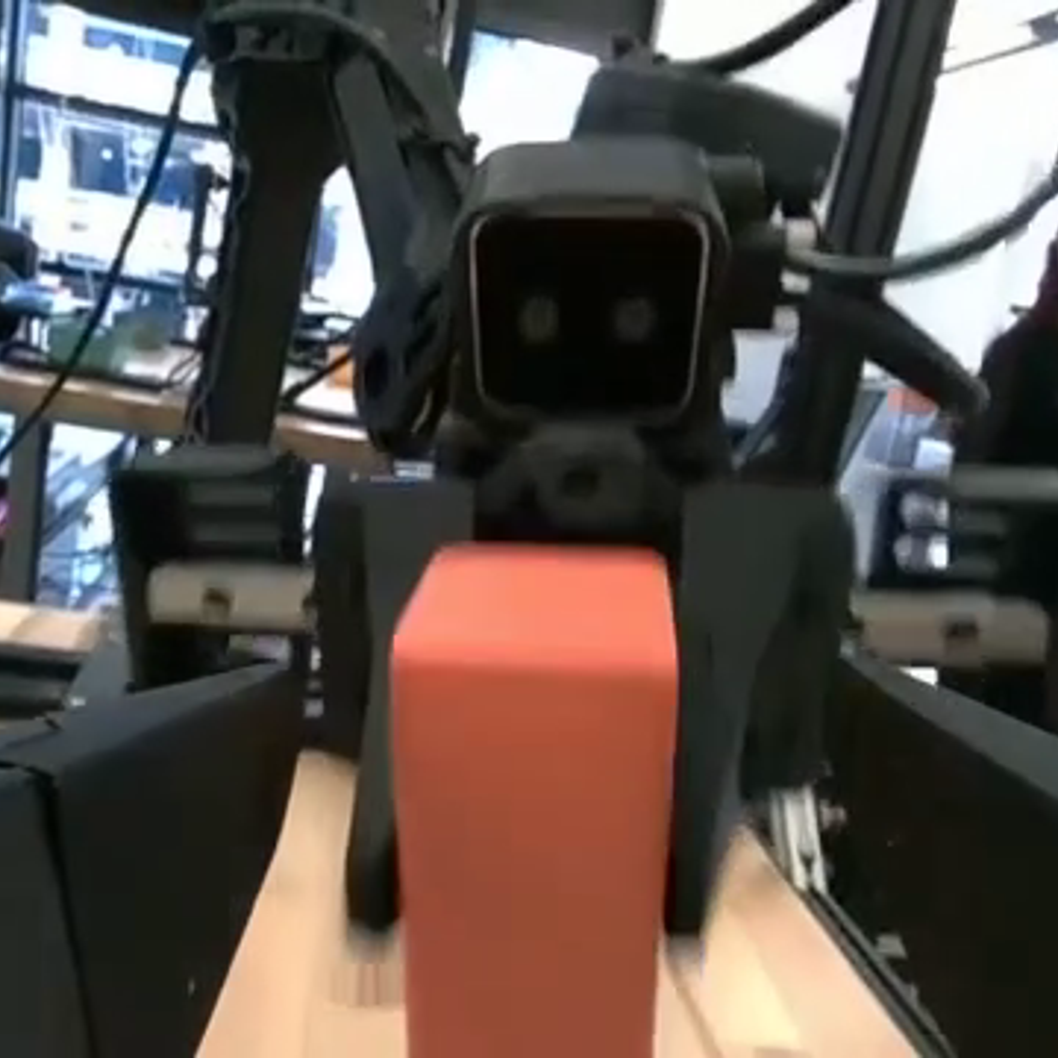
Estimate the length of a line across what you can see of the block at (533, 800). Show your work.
Actual size ≈ 3.0 cm
Edge pixels: (395, 800), (671, 800)
Size in the image = 671 − 395 = 276 px
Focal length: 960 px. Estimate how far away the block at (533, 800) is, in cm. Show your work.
Depth = focal length × actual size ÷ size in the image = 960 × 3.0 ÷ 276 = 10.4 cm
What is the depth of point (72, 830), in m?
0.064
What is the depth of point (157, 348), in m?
2.082
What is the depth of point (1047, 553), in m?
0.173
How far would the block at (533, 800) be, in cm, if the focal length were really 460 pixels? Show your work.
Depth = focal length × actual size ÷ size in the image = 460 × 3.0 ÷ 276 = 5.0 cm
